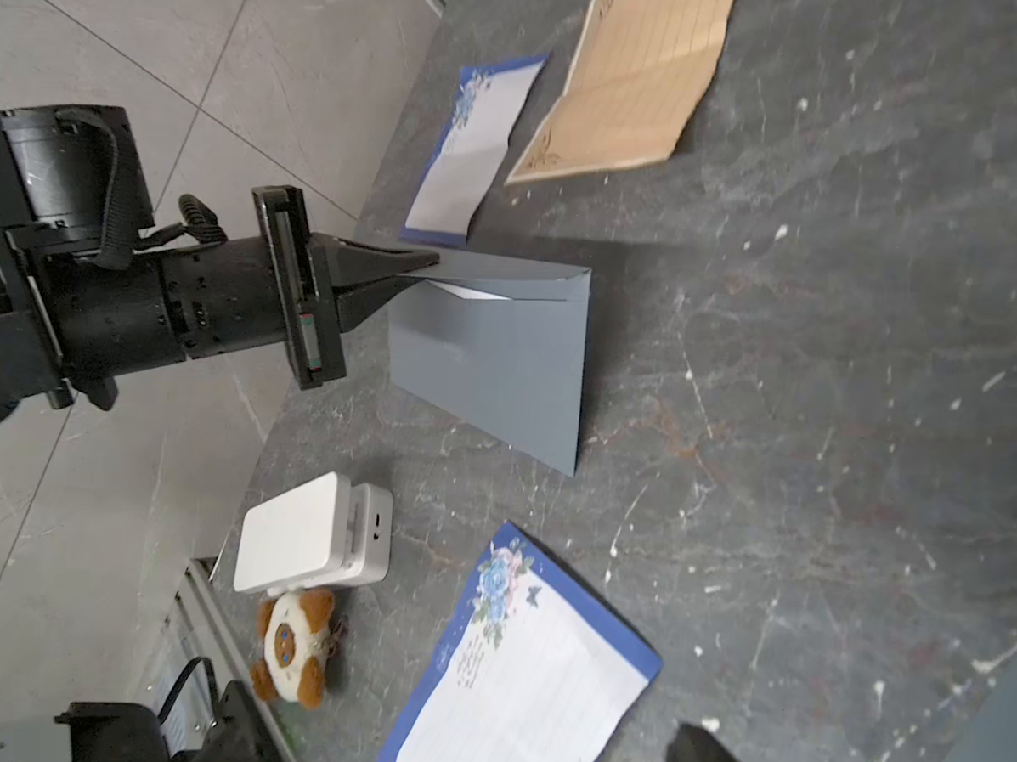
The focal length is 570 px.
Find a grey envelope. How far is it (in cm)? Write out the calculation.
Position in the image: (488, 357)
Edges: (477, 427), (500, 257)
Size in pixels = sqrt((500 - 477)^2 + (427 - 257)^2) = 172 px
True size: about 11.2 cm
Distance = focal length * true size / size in pixels = 570 * 11.2 / 172 = 37.1 cm
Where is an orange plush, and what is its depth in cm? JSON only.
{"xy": [295, 619], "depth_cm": 42.0}
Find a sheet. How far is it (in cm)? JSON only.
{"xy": [539, 672], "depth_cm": 30.2}
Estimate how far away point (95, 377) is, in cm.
28.0
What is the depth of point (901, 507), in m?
0.216
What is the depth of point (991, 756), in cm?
18.0
